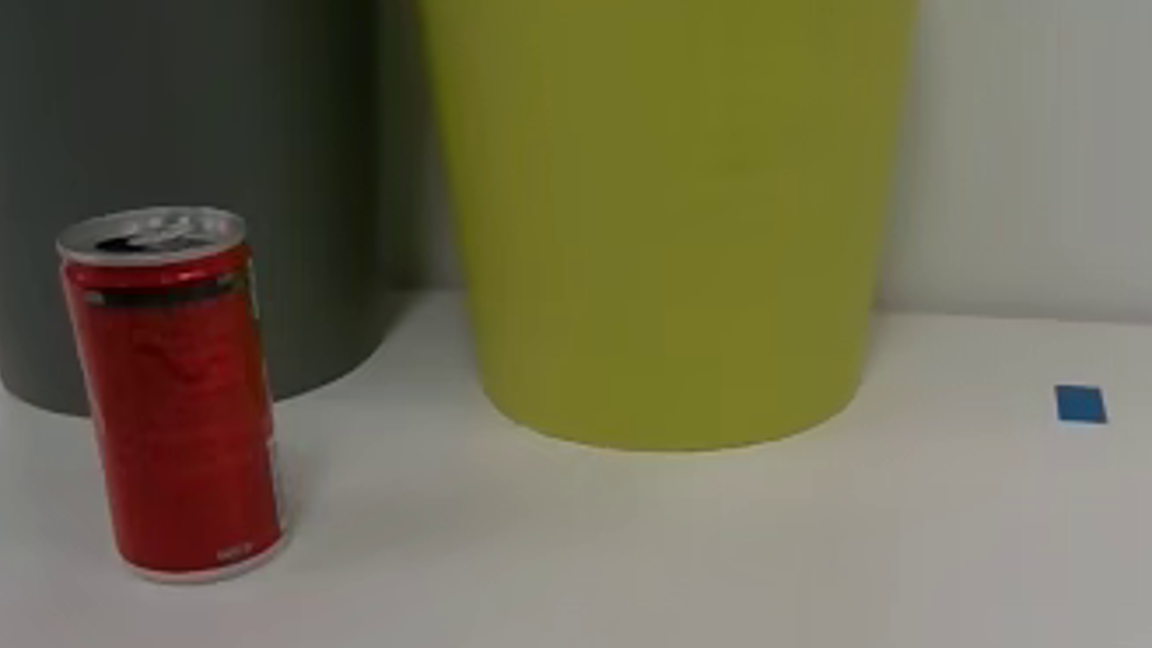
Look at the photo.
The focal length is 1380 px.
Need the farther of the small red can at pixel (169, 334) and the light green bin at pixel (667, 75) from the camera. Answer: light green bin
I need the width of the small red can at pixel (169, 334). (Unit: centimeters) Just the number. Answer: 4.9
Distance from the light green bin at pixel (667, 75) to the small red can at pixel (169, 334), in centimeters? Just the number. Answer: 17.5
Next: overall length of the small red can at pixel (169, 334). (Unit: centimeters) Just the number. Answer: 11.3
